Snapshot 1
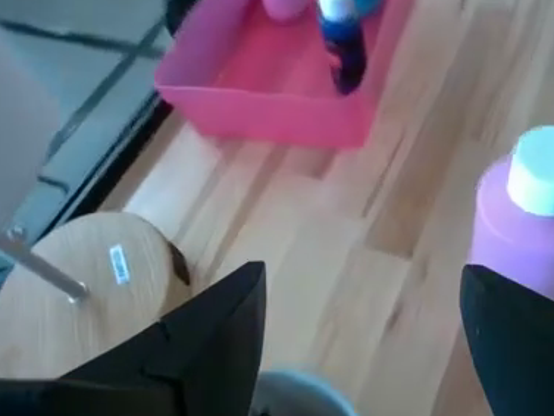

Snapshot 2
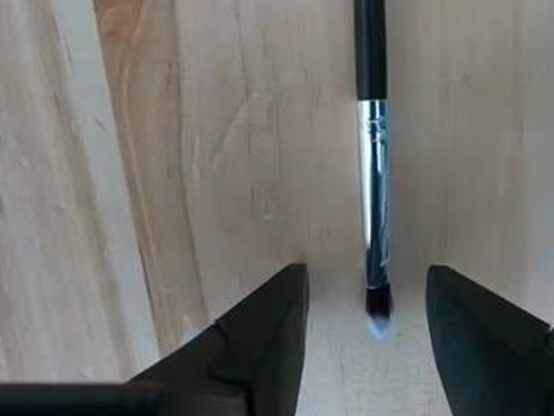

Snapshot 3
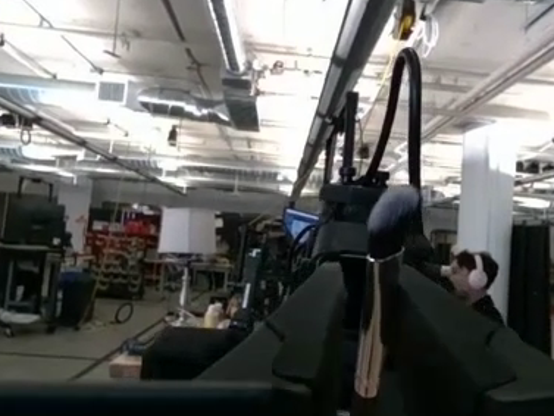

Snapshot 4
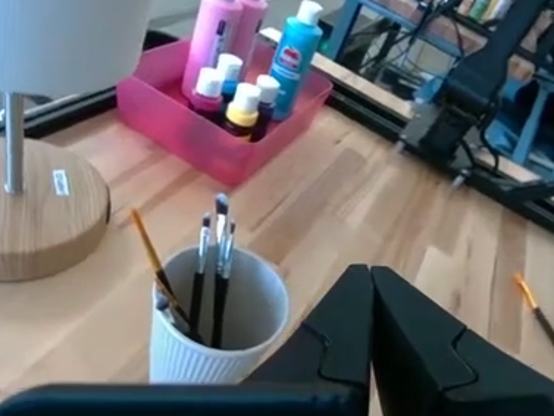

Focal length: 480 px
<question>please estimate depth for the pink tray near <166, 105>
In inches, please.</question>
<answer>About 20.6 inches from the camera.</answer>
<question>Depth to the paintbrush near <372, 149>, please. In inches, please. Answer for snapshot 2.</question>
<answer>Estimated at 3.9 inches.</answer>
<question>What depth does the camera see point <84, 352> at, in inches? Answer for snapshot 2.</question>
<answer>Maybe 4.3 inches.</answer>
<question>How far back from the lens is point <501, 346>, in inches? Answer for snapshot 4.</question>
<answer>I'd say 19.1 inches.</answer>
